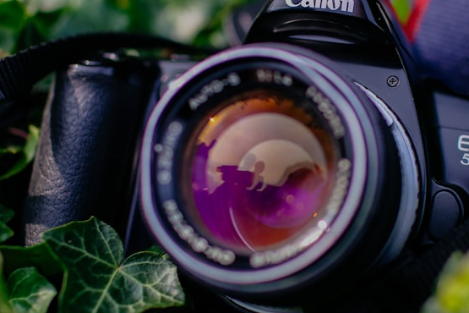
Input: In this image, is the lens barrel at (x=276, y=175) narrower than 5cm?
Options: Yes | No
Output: No
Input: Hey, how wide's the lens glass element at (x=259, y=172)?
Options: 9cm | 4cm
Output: 4cm
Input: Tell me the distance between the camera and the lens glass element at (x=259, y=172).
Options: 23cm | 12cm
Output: 23cm
